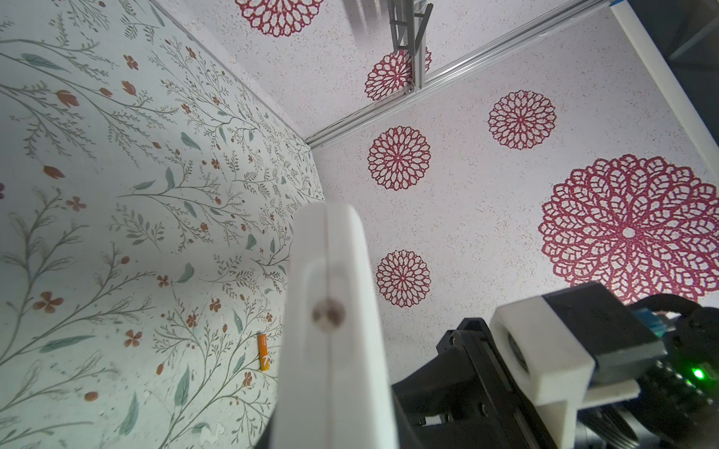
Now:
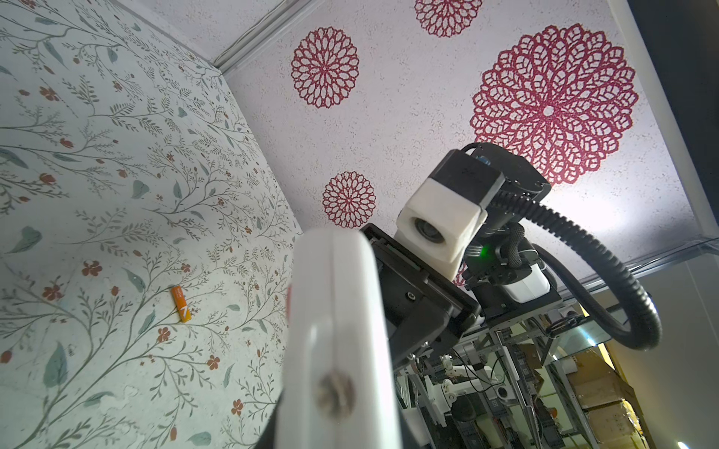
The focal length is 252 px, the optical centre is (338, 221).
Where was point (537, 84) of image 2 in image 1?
[615, 205]
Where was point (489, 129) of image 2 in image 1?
[559, 238]
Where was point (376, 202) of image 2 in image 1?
[431, 286]
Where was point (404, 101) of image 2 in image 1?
[469, 196]
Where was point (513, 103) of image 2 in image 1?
[588, 219]
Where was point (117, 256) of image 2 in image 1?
[230, 297]
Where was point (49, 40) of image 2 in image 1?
[222, 126]
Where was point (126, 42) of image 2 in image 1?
[259, 126]
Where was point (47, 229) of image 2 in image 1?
[198, 267]
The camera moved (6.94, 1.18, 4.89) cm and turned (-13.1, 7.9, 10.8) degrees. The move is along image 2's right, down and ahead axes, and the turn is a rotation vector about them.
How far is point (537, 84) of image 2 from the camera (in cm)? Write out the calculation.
Match in image 1: (615, 205)
Lens distortion: small, but non-square pixels can throw off triangulation
Depth ≈ 65.1 cm
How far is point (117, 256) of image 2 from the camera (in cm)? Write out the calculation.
Match in image 1: (230, 297)
Lens distortion: small
Without the rotation = (230, 297) rotated by (13.1, -7.9, -10.8) degrees = (205, 263)
Shift in x = 205 - 117 = 88 px
Pixels from centre = 205 - 338 = -133 px
Depth = (focal length · move right - pixels from centre · move ahead) / shift = (252 · 6.94 - (-133) · 4.89) / 88 = (1748.88 - (-650.37)) / 88 = 2399.25 / 88 = 27.3 cm
